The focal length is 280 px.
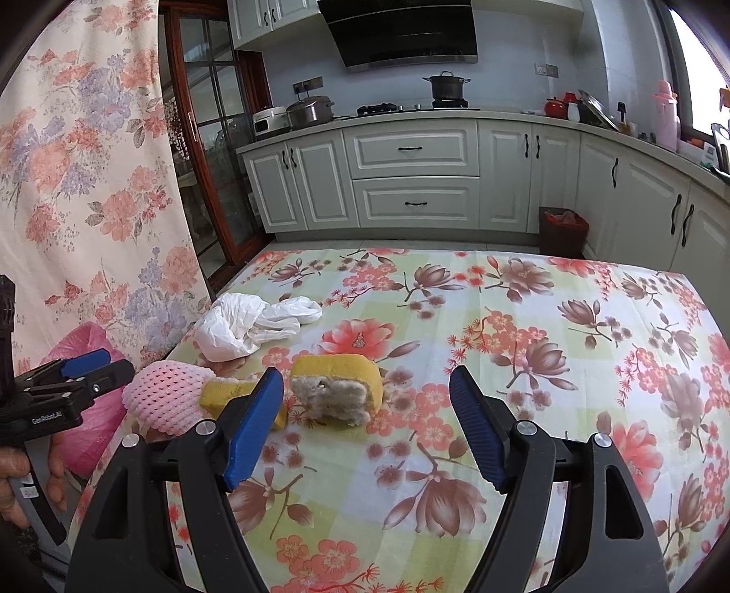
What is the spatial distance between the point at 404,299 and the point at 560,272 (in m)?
0.22

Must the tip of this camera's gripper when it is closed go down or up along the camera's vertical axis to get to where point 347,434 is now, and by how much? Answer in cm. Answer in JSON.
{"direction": "down", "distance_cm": 6.8}

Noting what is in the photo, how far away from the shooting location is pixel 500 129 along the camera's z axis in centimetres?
110.4

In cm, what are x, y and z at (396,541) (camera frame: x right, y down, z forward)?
(1.9, 15.5, 13.2)

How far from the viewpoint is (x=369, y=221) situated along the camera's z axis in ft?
5.51

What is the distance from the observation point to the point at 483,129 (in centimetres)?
114.0

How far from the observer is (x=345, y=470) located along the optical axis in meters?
0.18

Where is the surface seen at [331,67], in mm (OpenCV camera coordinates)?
(-259, -1706, 1510)

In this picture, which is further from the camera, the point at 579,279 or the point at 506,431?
the point at 579,279

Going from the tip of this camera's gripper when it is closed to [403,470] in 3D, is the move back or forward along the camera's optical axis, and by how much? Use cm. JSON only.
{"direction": "forward", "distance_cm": 4.4}

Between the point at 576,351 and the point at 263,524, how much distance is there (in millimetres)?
311

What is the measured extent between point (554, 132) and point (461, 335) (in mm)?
1440

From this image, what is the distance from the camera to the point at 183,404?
0.19m

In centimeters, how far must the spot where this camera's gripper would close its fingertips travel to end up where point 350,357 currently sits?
6.9

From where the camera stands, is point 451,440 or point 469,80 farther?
point 469,80

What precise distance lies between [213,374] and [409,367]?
0.579 ft

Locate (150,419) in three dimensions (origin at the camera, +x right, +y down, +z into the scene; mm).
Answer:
(-196, 107, 183)

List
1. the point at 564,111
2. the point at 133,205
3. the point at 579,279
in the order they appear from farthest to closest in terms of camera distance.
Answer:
the point at 564,111
the point at 133,205
the point at 579,279

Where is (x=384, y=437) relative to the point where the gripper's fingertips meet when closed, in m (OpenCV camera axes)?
(0.012, 0.067, 0.068)

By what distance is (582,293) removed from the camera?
27.6 centimetres

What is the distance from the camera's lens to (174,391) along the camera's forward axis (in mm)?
194

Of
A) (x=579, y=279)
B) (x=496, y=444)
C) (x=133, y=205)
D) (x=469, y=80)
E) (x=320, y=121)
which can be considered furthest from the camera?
(x=320, y=121)

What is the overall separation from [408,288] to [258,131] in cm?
192.8

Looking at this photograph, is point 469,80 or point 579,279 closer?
point 579,279

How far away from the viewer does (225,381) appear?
20.1cm

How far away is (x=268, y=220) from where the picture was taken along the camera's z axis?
190.5 cm

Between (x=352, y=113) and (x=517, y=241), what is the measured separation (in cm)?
142.5
